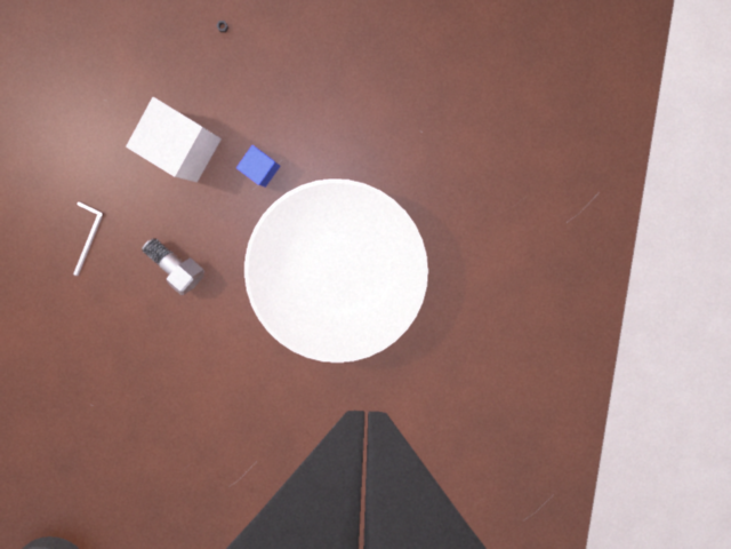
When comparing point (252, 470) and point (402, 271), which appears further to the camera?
point (252, 470)

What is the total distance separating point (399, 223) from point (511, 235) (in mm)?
120

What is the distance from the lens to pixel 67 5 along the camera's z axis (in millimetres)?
455

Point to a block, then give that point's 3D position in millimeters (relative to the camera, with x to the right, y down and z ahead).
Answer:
[258, 166], at (-103, -104, 438)

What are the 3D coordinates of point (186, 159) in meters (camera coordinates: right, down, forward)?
(-0.166, -0.107, 0.420)

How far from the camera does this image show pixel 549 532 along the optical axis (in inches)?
19.44

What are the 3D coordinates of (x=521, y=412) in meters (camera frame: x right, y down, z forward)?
(0.166, 0.146, 0.482)

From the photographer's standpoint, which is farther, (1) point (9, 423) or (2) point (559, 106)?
(1) point (9, 423)

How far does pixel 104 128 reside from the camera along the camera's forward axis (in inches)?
18.34

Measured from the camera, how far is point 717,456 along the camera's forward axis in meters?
1.288

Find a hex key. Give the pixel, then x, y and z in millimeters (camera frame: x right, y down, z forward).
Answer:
[91,233], at (-286, -42, 473)

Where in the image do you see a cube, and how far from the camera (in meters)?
(173, 142), 0.414 meters

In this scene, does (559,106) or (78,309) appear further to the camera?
(78,309)

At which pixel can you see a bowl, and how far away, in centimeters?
(336, 270), 46.9 centimeters

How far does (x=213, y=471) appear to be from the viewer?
49.8 cm

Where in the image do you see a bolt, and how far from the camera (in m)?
(174, 265), 0.453 m

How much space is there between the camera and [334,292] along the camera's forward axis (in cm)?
47.1

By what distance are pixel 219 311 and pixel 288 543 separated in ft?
1.419

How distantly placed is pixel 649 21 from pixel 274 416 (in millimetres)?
550

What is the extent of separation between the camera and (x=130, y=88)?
18.16 inches

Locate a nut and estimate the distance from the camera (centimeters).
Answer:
(222, 30), 44.8 centimeters

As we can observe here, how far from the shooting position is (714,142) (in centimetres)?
120.7

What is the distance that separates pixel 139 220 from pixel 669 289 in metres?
1.327
